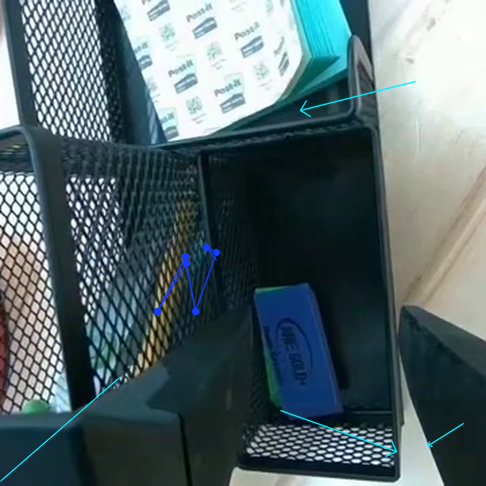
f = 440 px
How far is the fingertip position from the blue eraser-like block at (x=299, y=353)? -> Roughly 5.0 cm.
